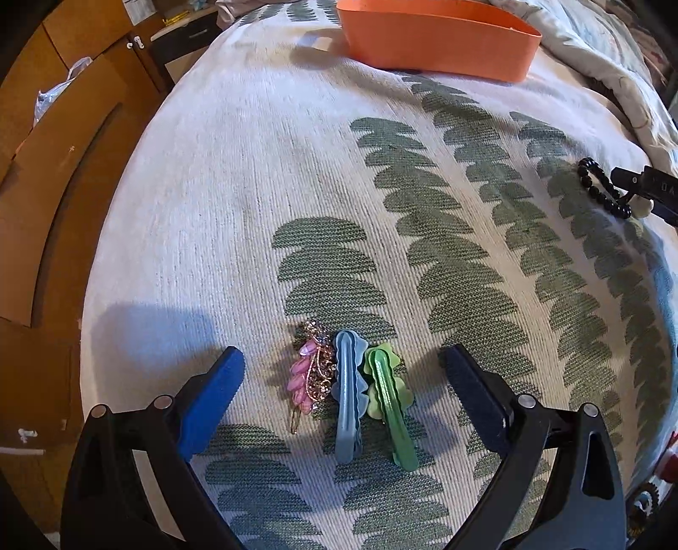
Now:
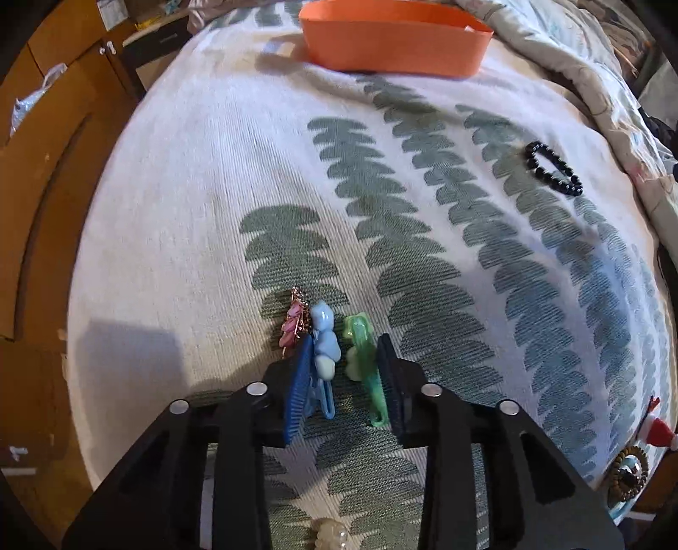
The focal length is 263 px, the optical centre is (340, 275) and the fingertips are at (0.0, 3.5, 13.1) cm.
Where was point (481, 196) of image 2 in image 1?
[538, 218]
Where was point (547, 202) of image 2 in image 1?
[600, 226]
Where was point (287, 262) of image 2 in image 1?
[327, 286]
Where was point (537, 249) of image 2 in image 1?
[591, 280]
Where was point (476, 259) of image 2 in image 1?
[533, 291]
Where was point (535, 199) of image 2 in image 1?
[589, 222]
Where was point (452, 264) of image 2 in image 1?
[509, 297]
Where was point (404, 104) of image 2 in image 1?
[456, 107]
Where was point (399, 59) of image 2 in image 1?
[446, 58]
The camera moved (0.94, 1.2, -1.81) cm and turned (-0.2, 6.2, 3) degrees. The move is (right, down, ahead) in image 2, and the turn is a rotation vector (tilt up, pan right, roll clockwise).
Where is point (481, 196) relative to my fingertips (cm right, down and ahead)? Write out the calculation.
In image 1: (538, 218)
Lens distortion: too large to triangulate
Depth by eye ≈ 15.7 cm
Right of the camera ≈ 9.8 cm
Down from the camera ≈ -5.5 cm
Offset = (right, down, depth) − fingertips = (9.8, -5.5, 15.7) − (0.0, 3.5, 13.1) = (9.8, -9.0, 2.6) cm
Would closing now pinch that exact spot? no
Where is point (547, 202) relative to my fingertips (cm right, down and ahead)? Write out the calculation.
In image 1: (600, 226)
Lens distortion: too large to triangulate
Depth by eye ≈ 14.9 cm
Right of the camera ≈ 15.8 cm
Down from the camera ≈ -5.6 cm
Offset = (right, down, depth) − fingertips = (15.8, -5.6, 14.9) − (0.0, 3.5, 13.1) = (15.8, -9.1, 1.8) cm
Would closing now pinch that exact spot? no
